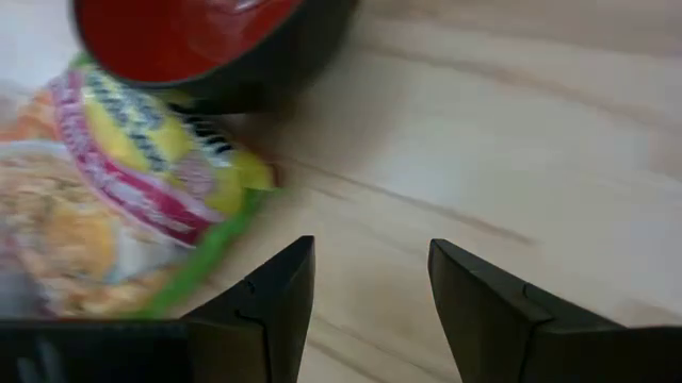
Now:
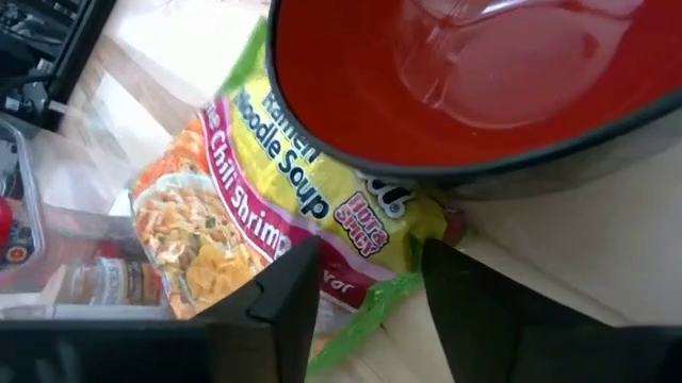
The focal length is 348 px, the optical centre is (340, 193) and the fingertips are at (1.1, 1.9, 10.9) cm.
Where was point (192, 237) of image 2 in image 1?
[41, 199]
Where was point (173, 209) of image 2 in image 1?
[17, 173]
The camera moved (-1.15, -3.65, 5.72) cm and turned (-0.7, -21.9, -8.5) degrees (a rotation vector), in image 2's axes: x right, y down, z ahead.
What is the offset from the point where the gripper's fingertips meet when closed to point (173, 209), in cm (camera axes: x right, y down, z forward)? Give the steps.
In image 1: (17, 173)
Lens distortion: small
Without the rotation = (17, 173) rotated by (0.7, 21.9, 8.5) degrees = (211, 145)
Disparity in y = 145 - 209 = -64 px
Pixels from centre = 145 - 193 = -48 px
Depth = (focal length · move down - pixels from centre · move ahead) / disparity = (348 · (-3.65) - (-48) · 5.72) / (-64) = (-1270.2 - (-274.56)) / (-64) = -995.64 / (-64) = 15.6 cm
Right of the camera = (x - centre x) · depth / focal length = (173 - 340) · 15.6 / 348 = -7.5 cm
Down from the camera = (y - centre y) · depth / focal length = (209 - 193) · 15.6 / 348 = 0.7 cm
Offset = (right, down, depth) - fingertips = (-7.5, 0.7, 15.6) - (1.1, 1.9, 10.9) = (-8.6, -1.2, 4.7) cm
Between the fingers? no
